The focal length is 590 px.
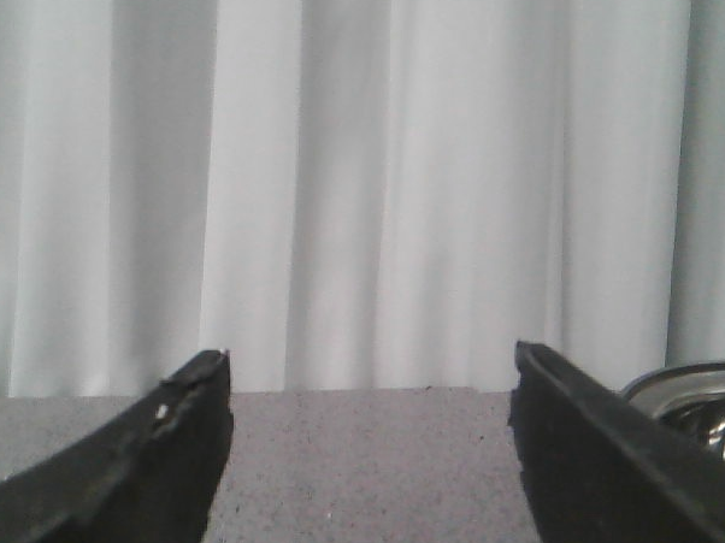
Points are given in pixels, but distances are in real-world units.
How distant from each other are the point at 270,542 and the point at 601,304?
42.0 centimetres

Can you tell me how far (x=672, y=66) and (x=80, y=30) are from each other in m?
0.559

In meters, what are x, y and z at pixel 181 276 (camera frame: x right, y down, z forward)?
(-0.188, 0.005, 0.622)

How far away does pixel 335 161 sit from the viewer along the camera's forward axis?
598mm

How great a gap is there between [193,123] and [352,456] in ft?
1.148

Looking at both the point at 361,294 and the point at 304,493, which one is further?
the point at 361,294

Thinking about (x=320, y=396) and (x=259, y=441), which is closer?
(x=259, y=441)

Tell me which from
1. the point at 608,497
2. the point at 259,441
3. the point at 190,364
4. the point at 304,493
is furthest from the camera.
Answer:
the point at 259,441

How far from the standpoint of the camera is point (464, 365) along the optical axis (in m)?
0.648

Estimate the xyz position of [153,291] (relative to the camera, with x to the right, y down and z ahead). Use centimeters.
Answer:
(-21.5, 2.1, 61.8)

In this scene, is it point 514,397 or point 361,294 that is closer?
point 514,397

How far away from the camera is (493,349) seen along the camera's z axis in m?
0.634

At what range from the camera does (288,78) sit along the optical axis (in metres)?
0.559

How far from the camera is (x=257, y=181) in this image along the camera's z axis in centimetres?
58.2

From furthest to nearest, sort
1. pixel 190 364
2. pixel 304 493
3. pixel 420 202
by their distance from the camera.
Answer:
pixel 420 202 → pixel 304 493 → pixel 190 364

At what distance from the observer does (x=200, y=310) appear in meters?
0.632

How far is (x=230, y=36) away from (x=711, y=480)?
56.4 centimetres

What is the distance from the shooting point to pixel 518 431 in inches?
4.11

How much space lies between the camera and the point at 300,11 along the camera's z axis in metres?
0.546

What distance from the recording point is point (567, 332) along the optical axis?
655mm

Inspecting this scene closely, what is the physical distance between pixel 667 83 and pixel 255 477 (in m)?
0.525

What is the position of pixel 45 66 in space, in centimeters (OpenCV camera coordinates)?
(-29.2, -18.9, 55.0)

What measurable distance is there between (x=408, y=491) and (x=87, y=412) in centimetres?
33.0
